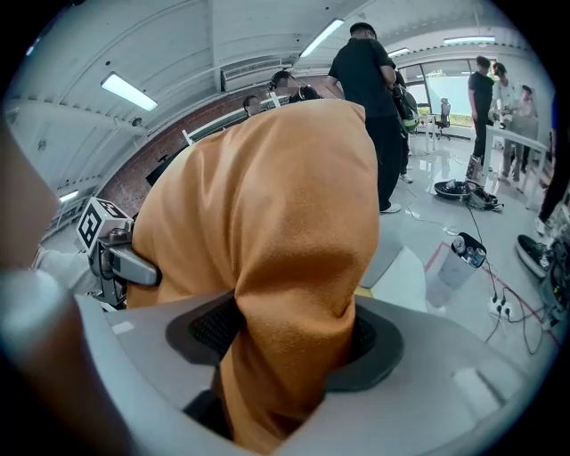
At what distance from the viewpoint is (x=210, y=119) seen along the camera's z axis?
247.5 cm

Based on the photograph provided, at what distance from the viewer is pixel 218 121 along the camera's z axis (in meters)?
2.151

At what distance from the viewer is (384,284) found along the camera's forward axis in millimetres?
489

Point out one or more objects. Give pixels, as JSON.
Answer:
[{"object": "pillow", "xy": [285, 313]}]

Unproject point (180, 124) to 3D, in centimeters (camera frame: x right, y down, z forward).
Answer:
(-242.5, -239.6, 226.5)

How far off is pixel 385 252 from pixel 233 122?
11.986ft

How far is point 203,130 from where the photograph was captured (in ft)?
7.129

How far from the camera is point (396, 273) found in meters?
0.454

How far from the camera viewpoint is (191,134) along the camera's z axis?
6.728ft

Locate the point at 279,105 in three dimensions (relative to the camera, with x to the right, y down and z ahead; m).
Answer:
(-0.076, -2.560, 2.313)

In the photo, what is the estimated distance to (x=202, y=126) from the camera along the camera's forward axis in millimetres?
2470

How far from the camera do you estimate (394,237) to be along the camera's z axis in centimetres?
48.7
